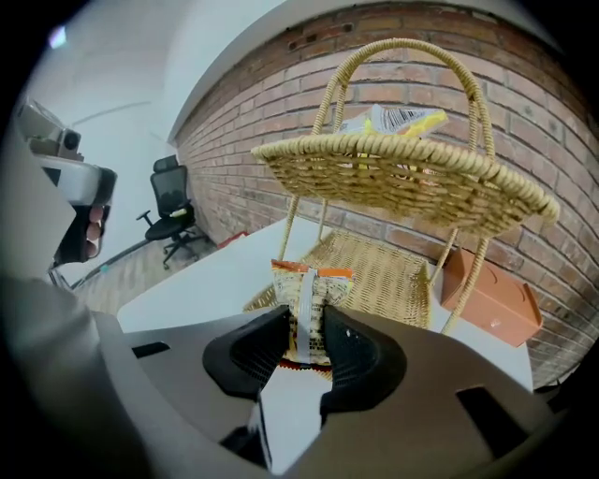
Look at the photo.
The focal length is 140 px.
From where the picture was taken, the point at (305, 350) is about 90 mm away.
The straight-line distance between the small orange-and-white packet at (305, 297) and the two-tier wicker basket at (387, 268) is 228 mm.
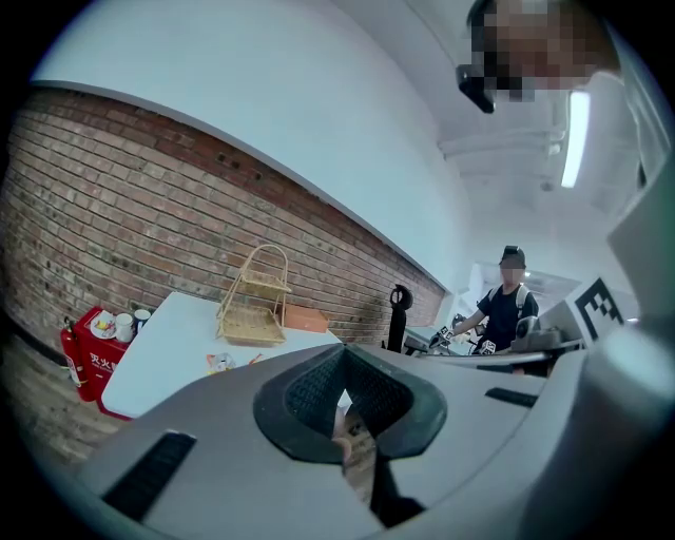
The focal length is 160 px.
From where the picture was taken, the point at (285, 322) is about 705 mm away.
The straight-line distance between the basket at (254, 307) and the point at (333, 291) is 516 mm.
